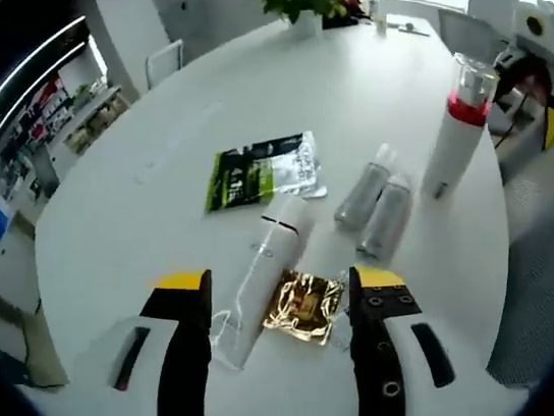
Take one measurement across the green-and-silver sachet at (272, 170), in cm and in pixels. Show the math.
True span ≈ 15.6 cm
Edges: (209, 185), (316, 160)
Span in the image = √((316 - 209)² + (185 - 160)²) = 110 px
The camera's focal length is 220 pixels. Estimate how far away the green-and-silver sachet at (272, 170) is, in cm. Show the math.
Depth = focal length · true span / span in the image = 220 · 15.6 / 110 = 31.2 cm
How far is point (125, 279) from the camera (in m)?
0.228
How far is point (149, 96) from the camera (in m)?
0.756
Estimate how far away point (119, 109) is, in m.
2.481
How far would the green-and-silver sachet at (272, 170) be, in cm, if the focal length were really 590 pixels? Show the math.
Depth = focal length · true span / span in the image = 590 · 15.6 / 110 = 83.7 cm
